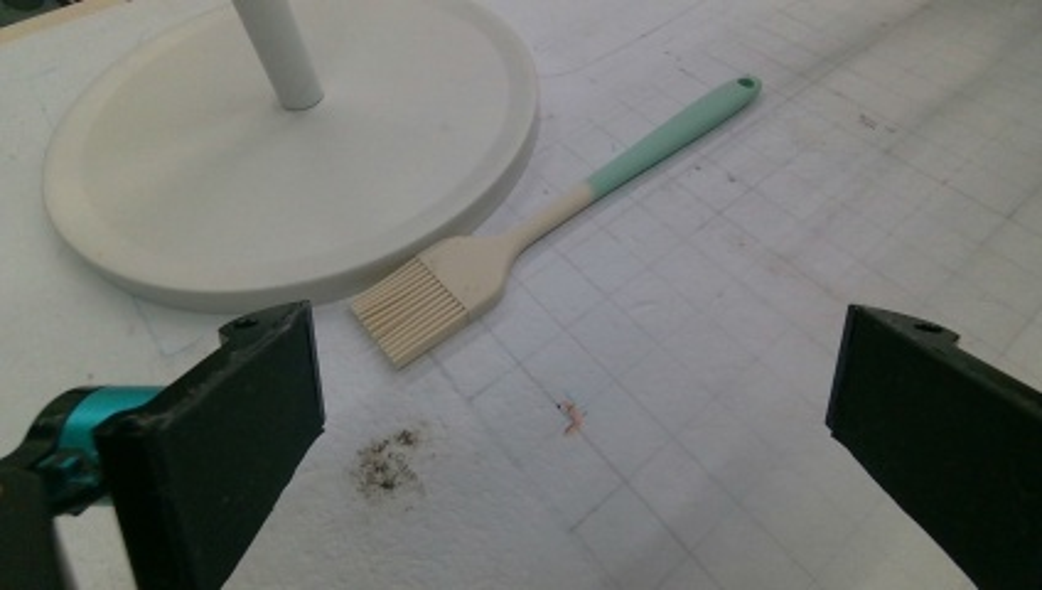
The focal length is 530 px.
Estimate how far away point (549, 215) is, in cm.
19.8
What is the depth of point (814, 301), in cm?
17.9
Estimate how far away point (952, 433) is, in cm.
7.2
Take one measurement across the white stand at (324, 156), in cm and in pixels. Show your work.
Real span ≈ 20.0 cm
Edges: (47, 156), (527, 156)
Span in pixels = 527 − 47 = 480 px
